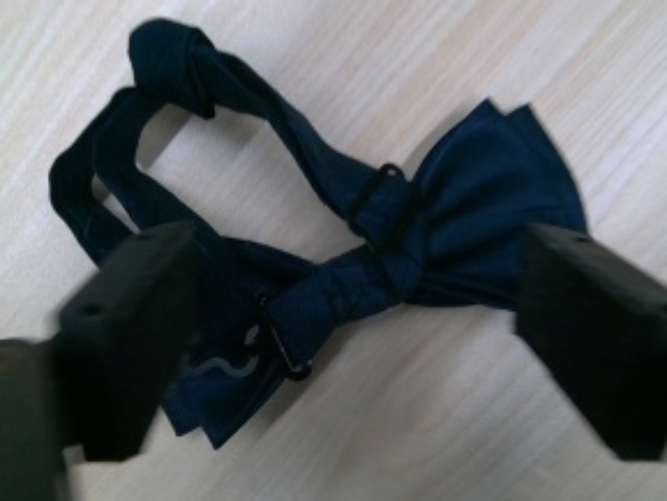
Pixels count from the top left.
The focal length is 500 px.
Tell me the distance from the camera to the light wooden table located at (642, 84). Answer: 13.1 cm
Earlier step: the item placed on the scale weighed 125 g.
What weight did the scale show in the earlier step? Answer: 125 g
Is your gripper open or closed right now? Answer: The gripper is open, with its two fingers spread apart.
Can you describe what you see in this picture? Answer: A dark blue bow tie with an adjustable strap lies on a pale wood-grain surface, with two black gripper fingers at the sides of the view.
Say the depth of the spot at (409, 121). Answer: 13.3 cm
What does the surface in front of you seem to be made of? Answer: It seems to be made of light wood or a wood-look laminate.
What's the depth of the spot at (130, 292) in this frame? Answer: 7.3 cm
